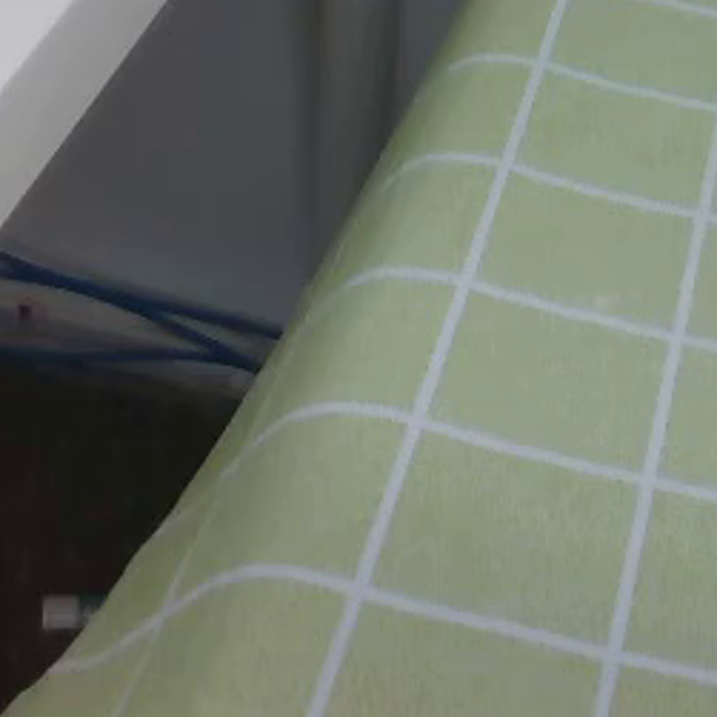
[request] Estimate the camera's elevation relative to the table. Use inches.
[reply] 11 inches
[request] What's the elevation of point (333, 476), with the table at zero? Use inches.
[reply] 0 inches
